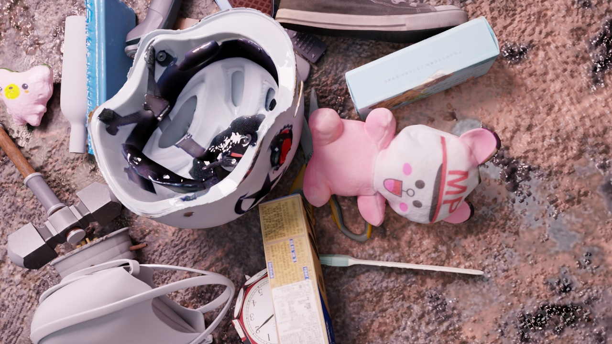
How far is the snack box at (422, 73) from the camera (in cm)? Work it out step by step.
Endpoints: (351, 99), (497, 38)
Real span ≈ 19.3 cm
Apparent span = √((497 - 351)² + (99 - 38)²) = 158 px
Focal length ≈ 440 px
Depth = focal length × real span / apparent span = 440 × 19.3 / 158 = 53.7 cm
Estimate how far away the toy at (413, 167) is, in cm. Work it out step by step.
Endpoints: (311, 115), (495, 152)
Real span ≈ 22.3 cm
Apparent span = √((495 - 311)² + (152 - 115)²) = 188 px
Depth = focal length × real span / apparent span = 440 × 22.3 / 188 = 52.2 cm
